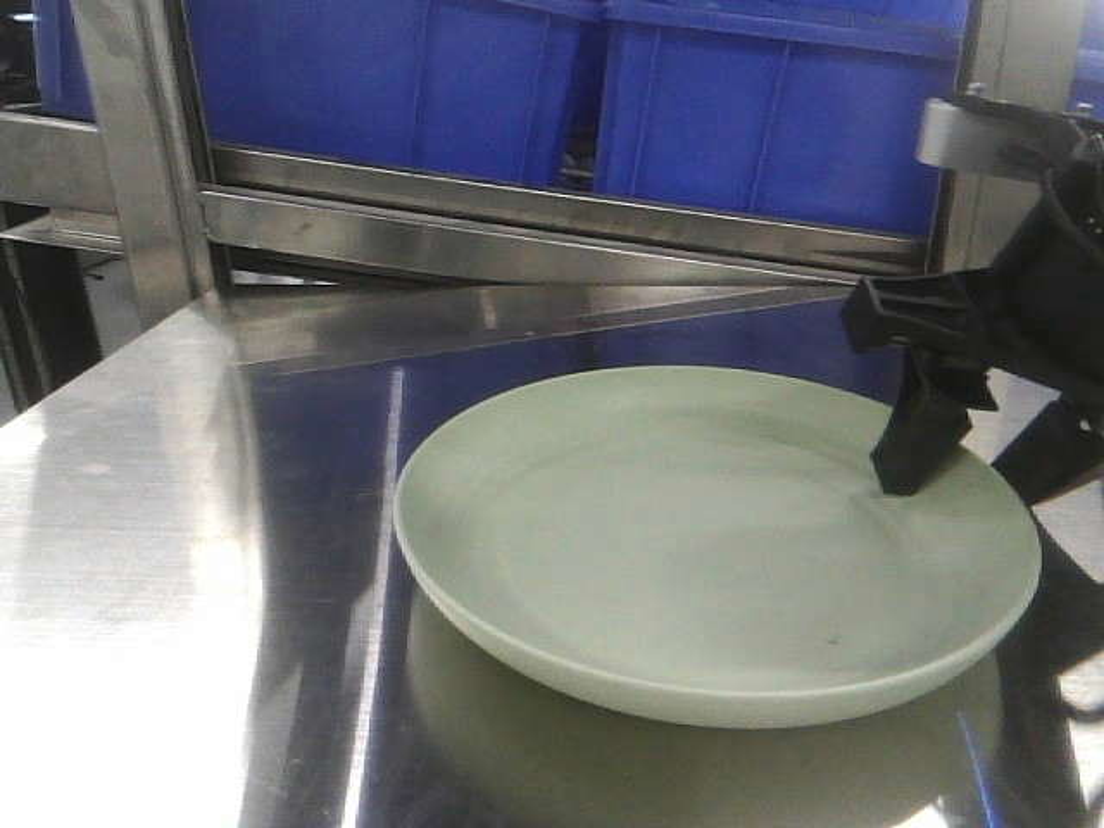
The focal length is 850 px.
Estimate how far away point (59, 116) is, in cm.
73.5
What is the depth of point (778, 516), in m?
0.346
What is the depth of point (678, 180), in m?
0.708
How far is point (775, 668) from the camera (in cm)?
26.5
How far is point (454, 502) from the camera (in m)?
0.348
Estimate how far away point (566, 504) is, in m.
0.360
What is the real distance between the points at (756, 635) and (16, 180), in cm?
72.1
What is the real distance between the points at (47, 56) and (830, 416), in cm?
71.8
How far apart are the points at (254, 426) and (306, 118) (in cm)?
27.7
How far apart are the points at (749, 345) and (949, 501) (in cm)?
42.7
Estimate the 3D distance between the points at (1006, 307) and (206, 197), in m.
0.586
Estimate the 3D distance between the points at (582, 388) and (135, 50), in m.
0.446
